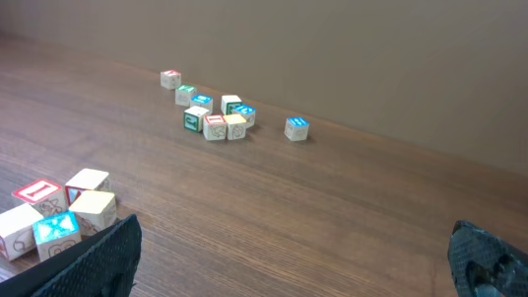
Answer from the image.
Distance from the fingertips to the pale cube seen at (10, 231): 11.7 in.
